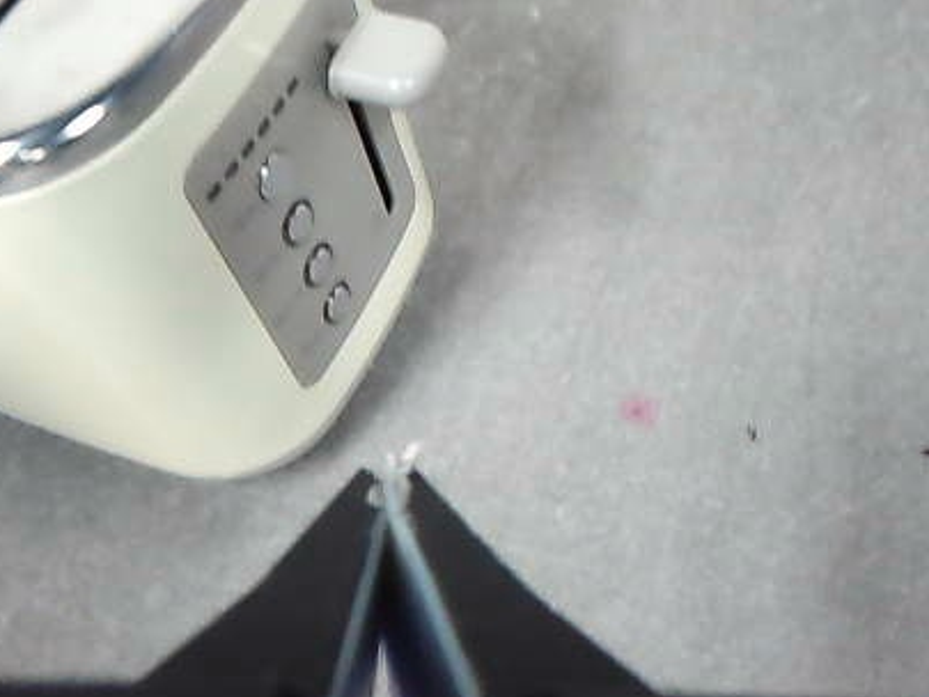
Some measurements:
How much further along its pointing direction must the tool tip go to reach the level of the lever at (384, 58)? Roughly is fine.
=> 0.17 meters
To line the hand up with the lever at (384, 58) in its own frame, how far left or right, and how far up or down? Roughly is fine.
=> Left 0.01 meters / up 0.03 meters
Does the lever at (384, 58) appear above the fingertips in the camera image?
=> Yes
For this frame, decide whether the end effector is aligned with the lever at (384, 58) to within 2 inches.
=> Yes
